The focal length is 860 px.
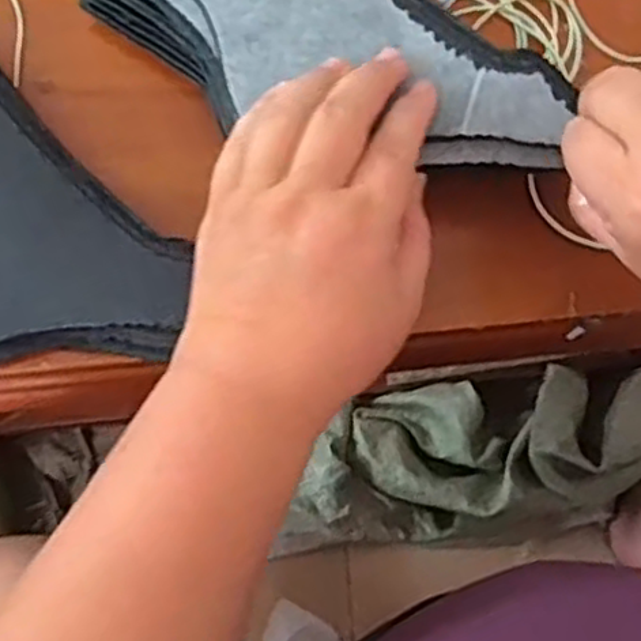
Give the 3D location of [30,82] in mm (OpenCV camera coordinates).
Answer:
(-142, -118, 417)

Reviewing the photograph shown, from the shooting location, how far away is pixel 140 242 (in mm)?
381

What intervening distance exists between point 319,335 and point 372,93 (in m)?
0.099

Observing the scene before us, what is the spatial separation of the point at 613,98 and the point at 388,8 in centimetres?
10.9

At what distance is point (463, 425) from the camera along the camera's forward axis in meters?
0.697

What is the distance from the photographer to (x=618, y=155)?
302 millimetres

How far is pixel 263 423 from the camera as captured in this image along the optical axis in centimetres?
30.8

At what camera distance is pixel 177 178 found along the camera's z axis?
39.9 centimetres

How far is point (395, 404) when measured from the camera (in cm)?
73.1

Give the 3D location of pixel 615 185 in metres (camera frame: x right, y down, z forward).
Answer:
(0.105, -0.048, 0.301)

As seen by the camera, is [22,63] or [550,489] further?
[550,489]

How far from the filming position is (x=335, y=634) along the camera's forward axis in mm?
777

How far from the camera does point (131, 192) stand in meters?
0.396

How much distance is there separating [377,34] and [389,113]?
0.045 metres

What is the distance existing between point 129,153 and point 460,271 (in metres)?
0.184

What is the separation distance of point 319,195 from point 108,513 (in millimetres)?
133

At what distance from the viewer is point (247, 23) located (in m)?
0.358

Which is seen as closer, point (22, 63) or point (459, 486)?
point (22, 63)

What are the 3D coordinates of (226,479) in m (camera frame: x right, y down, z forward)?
(-0.032, 0.053, 0.304)

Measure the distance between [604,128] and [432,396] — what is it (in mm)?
432
